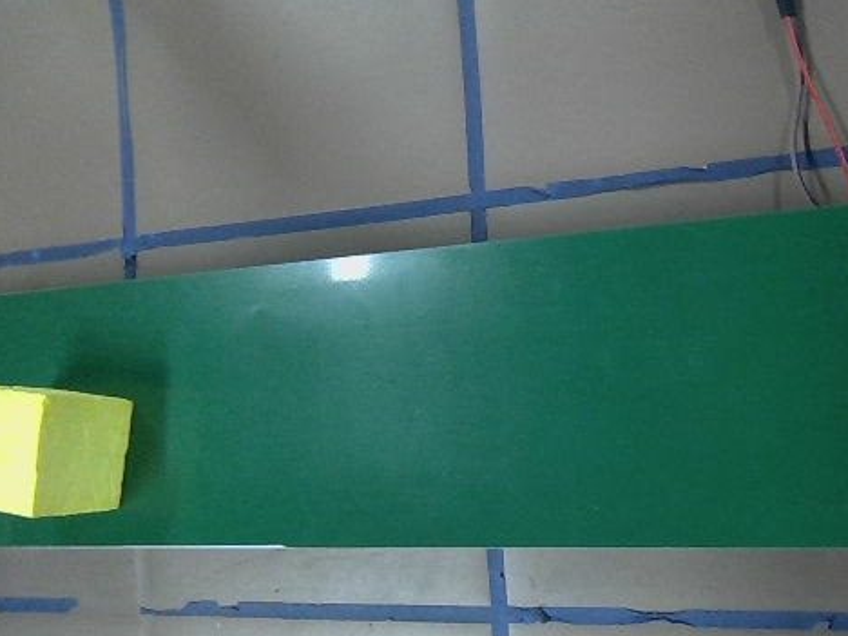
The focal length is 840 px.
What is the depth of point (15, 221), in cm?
58.1
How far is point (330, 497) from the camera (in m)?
0.43
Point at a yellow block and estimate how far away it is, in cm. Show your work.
Pixel: (44, 450)
Edge pixels: (39, 517), (49, 389)
Size in pixels = √((49 − 39)² + (517 − 389)²) = 128 px
Physical size ≈ 6.5 cm
Depth = focal length × physical size / size in pixels = 840 × 6.5 / 128 = 42.7 cm
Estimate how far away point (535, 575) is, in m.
0.48
